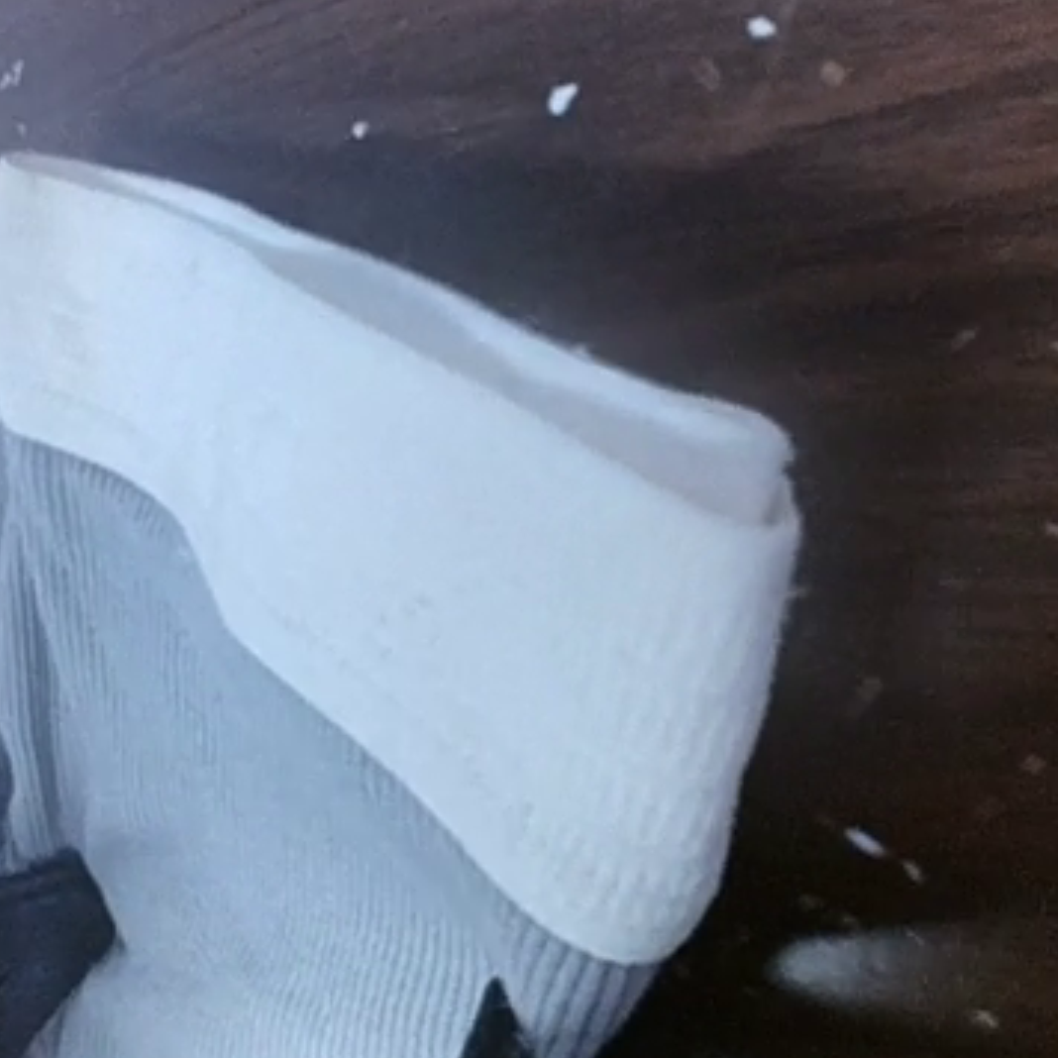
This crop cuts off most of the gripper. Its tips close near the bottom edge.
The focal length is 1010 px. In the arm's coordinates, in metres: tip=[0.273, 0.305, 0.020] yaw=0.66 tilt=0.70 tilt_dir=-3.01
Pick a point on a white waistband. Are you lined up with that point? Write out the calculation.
White waistband: pixel (465, 575)
Going straight down, the gripper lands at: (609, 974)
Offset right in the picture ≈ -0.010 m
Offset up in the picture ≈ 0.046 m
Picture right, in the arm's axes = (cos(yaw), sin(yaw)) = (cos(0.66), sin(0.66)) = (0.790, 0.613)
Picture up, in the arm's axes = (-sin(yaw), cos(yaw)) = (-0.613, 0.790)
Move = offset right · picture right + offset up · picture up = -0.010 · (0.790, 0.613) + 0.046 · (-0.613, 0.790) = (-0.036, 0.030) m
Target = tip + move = (0.273, 0.305) + (-0.036, 0.030) = (0.237, 0.335) m
Length of the move = √((-0.036)² + 0.030²) = 0.047 m
Lined up (within 0.02 m)? 0.047 ≥ 0.02, so no
